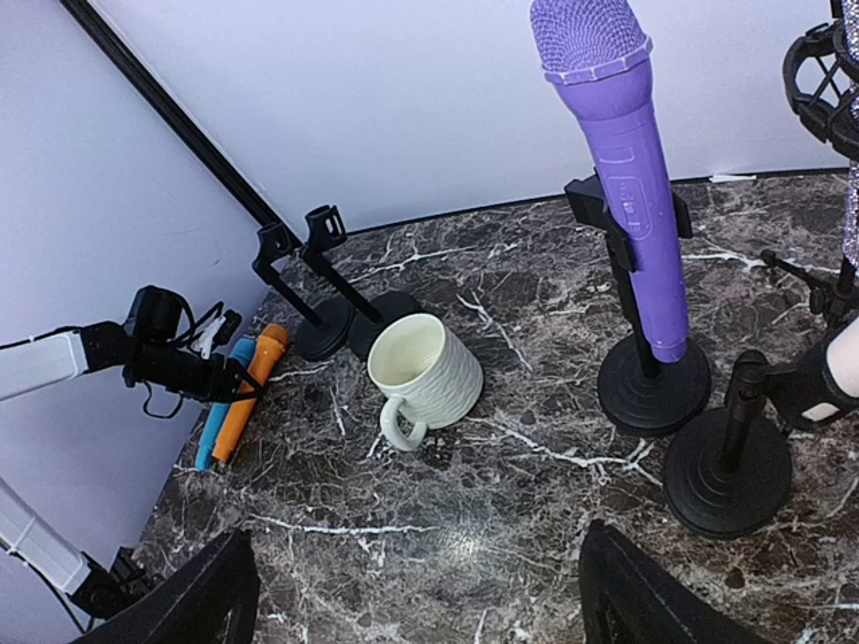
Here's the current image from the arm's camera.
* **gripper translation to the microphone near (x=595, y=47):** right by 6.6 centimetres, up by 11.9 centimetres, forward by 11.0 centimetres
* **the cream mug near (x=439, y=392) lateral displacement relative to the gripper:** right by 2.0 centimetres
* **required lateral move for the inner stand near (x=648, y=396):** right
* **the inner stand near (x=648, y=396) ahead of fingertips along the tool axis:** 24.0 centimetres
* **axial distance tip to the cream mug near (x=439, y=392):** 31.0 centimetres
